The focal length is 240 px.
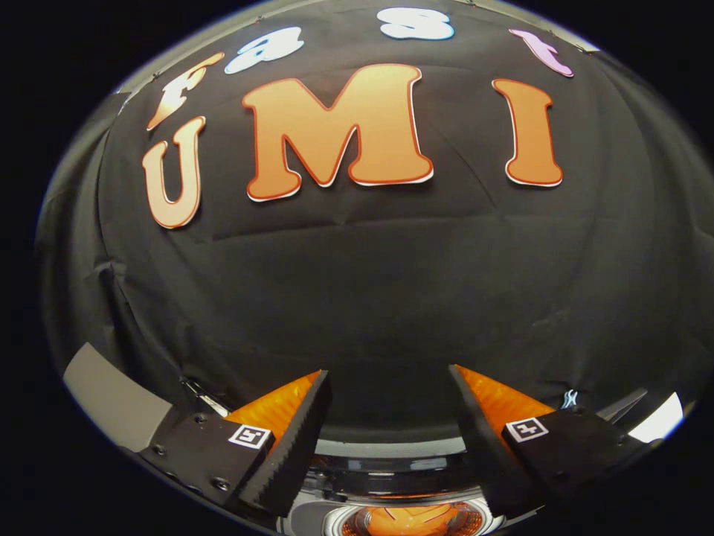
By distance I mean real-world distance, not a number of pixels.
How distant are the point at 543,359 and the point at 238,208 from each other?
3.327ft

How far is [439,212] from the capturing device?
0.45 m

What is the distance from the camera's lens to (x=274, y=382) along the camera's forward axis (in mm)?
732

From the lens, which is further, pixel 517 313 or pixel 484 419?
pixel 517 313

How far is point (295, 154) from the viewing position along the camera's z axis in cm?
43.5

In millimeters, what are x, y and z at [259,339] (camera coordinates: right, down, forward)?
(-291, 233, 651)

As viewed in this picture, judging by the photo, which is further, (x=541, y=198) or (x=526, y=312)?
(x=526, y=312)

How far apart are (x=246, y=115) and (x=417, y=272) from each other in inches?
22.73

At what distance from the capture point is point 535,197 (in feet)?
1.30

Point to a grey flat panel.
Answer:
(112,402)

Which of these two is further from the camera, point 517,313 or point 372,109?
point 517,313

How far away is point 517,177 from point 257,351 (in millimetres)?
867

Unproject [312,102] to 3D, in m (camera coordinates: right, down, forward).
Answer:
(-0.105, -0.388, 0.383)

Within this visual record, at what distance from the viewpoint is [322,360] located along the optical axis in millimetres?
640

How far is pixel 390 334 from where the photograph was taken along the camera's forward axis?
22.51 inches

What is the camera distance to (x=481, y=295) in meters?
0.50

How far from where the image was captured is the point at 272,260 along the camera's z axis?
1.768 ft

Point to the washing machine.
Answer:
(387, 454)

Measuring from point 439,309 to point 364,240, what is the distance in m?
0.25
